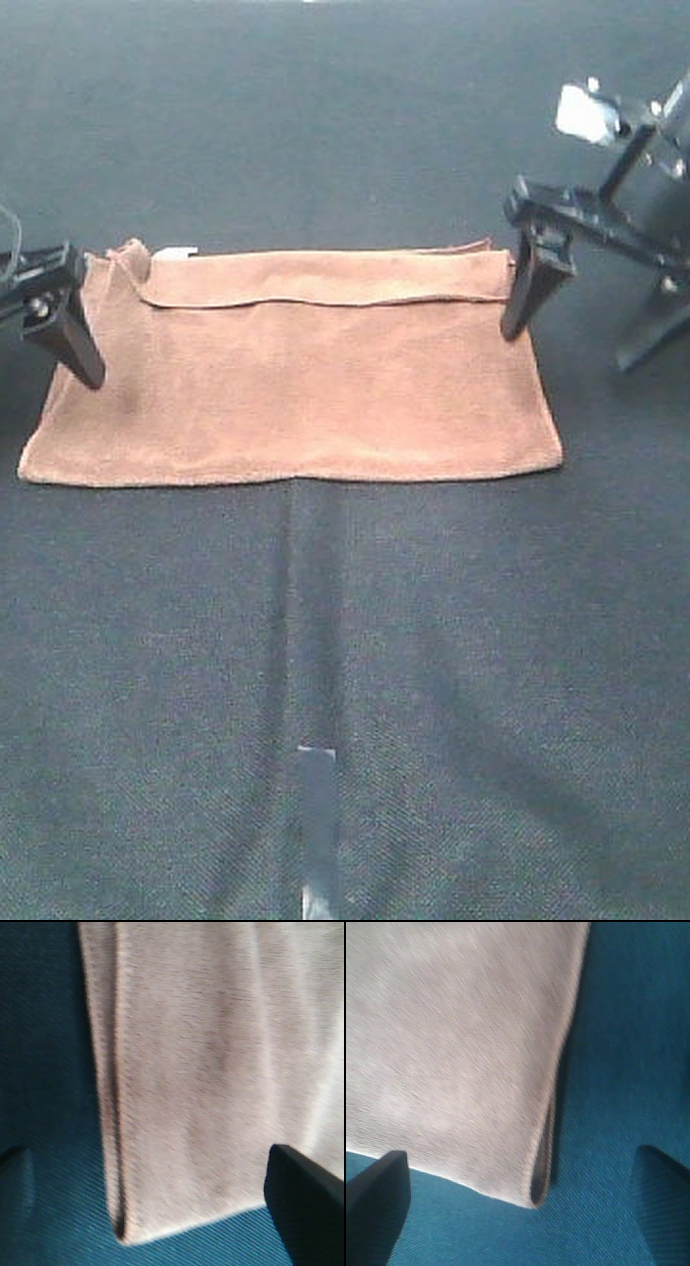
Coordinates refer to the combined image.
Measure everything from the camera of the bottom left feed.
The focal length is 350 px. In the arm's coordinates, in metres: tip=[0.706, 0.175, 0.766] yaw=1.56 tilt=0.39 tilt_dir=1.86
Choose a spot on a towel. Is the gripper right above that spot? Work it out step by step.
Towel: pixel (209, 1065)
Where the gripper would land: (122, 1138)
Offset right in the picture ~ 0.040 m
Offset up in the picture ~ 0.027 m
Picture right, in the arm's axes = (cos(yaw), sin(yaw)) = (cos(1.56), sin(1.56)) = (0.011, 1.000)
Picture up, in the arm's axes = (-sin(yaw), cos(yaw)) = (-1.000, 0.011)
Move = offset right * picture right + offset up * picture up = 0.040 * (0.011, 1.000) + 0.027 * (-1.000, 0.011) = (-0.027, 0.040) m
Goal = tip + move = (0.706, 0.175) + (-0.027, 0.040) = (0.679, 0.215) m
Distance to move = sqrt((-0.027)**2 + 0.040**2) = 0.048 m
Lined up (within 0.02 m)? 0.048 >= 0.02, so no
